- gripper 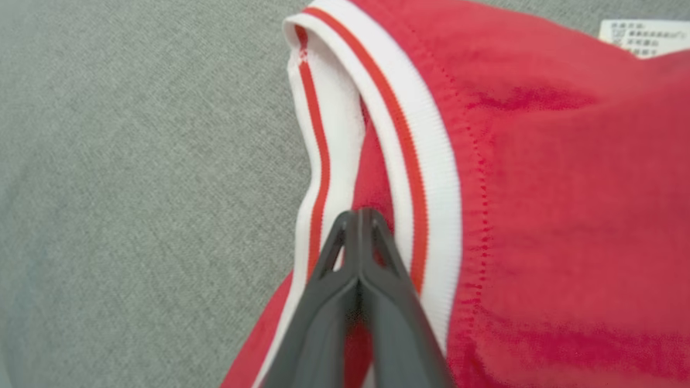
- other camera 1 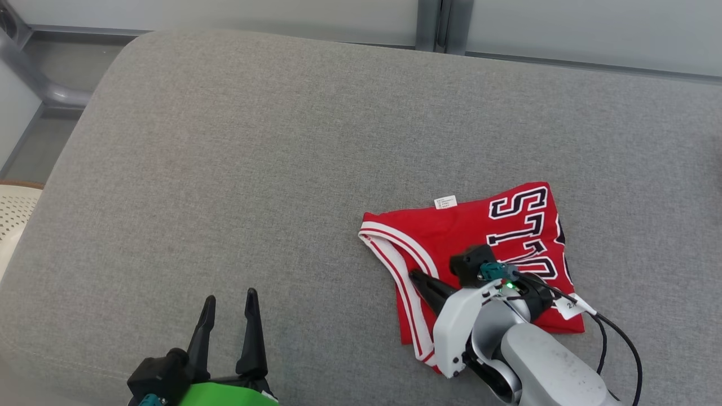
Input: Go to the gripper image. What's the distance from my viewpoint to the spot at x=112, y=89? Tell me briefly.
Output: Looks like 201mm.
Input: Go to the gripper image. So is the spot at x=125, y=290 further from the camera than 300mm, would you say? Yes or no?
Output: no
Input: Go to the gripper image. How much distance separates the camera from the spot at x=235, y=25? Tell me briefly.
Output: It's about 193mm away.
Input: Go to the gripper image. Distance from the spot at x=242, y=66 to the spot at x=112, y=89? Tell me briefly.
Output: That's roughly 79mm.
